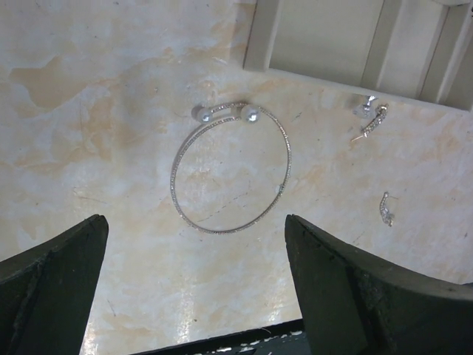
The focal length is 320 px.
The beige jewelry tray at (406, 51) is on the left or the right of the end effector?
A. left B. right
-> B. right
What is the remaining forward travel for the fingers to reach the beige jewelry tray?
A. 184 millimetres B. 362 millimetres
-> A. 184 millimetres
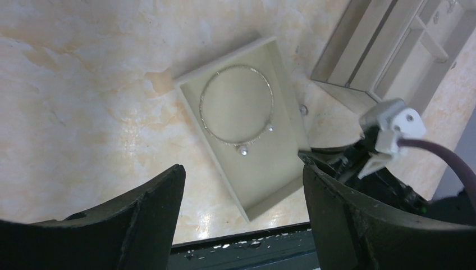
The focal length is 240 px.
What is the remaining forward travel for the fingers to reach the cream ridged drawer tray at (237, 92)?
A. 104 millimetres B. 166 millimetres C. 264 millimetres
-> B. 166 millimetres
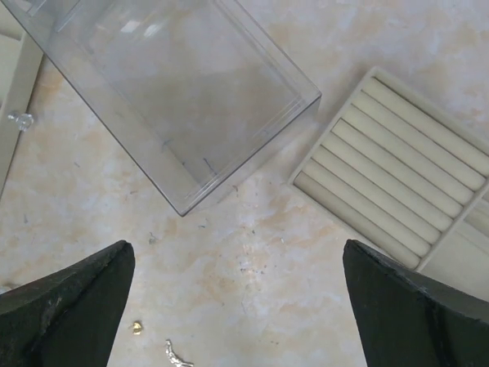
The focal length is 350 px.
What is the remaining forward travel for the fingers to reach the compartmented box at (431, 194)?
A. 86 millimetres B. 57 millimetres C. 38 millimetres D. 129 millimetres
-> D. 129 millimetres
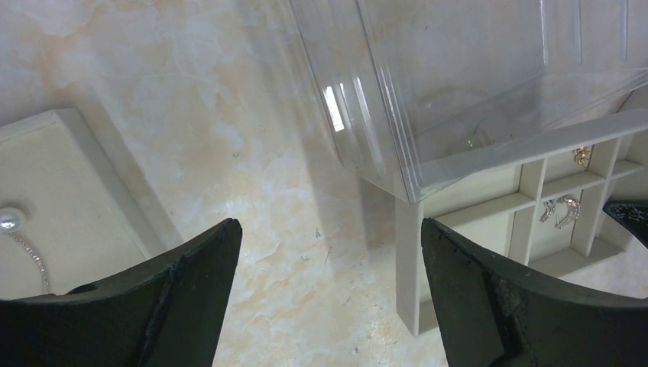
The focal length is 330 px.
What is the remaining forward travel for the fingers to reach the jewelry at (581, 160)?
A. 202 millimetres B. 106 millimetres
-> B. 106 millimetres
